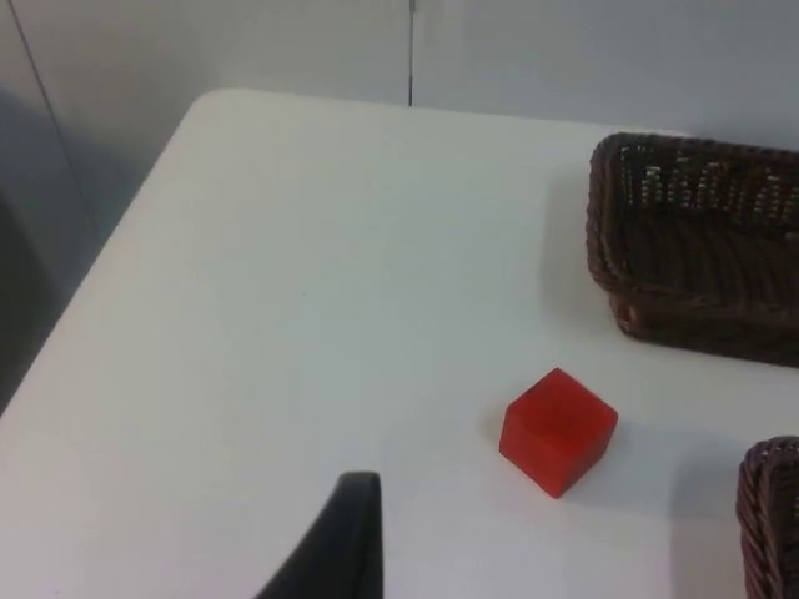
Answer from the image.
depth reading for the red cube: 0.454 metres
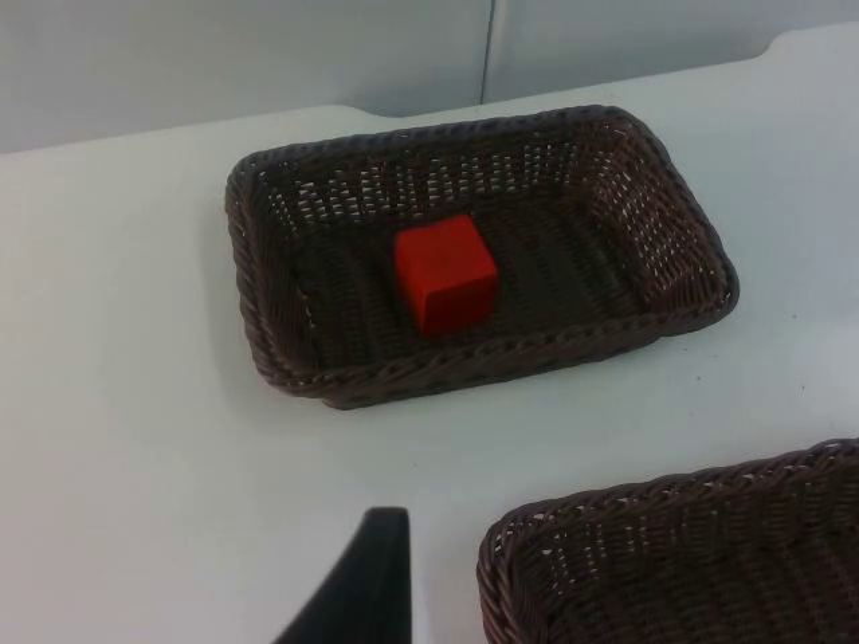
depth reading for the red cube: 0.492 metres
